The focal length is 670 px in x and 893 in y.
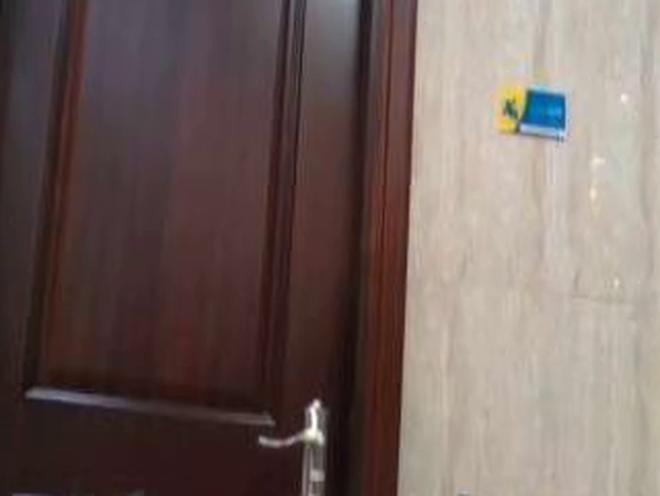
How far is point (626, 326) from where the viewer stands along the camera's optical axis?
3.868ft

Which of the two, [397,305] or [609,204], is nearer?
[397,305]

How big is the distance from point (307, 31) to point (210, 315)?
439 mm

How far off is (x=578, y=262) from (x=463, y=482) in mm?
347

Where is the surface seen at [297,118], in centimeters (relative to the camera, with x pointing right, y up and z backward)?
(-6.5, 17.8, -124.7)

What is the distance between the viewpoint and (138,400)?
3.707 feet

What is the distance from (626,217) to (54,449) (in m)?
1.03

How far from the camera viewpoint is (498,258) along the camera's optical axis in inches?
45.74

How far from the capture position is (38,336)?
1116 mm

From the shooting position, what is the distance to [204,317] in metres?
1.17

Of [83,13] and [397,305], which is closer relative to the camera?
[397,305]

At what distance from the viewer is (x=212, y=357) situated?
116.2 centimetres

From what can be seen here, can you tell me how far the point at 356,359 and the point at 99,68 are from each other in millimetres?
608

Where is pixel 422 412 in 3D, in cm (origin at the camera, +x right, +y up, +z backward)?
(14.7, -20.2, -110.2)

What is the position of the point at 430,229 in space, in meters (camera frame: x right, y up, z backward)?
(0.165, 0.022, -1.151)

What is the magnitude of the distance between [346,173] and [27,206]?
0.57 meters

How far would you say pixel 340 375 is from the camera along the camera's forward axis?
118.3cm

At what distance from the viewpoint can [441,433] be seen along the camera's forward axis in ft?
3.62

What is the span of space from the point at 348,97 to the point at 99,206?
47.9cm

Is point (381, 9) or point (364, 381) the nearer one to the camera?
point (364, 381)

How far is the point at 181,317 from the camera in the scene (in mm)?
1163
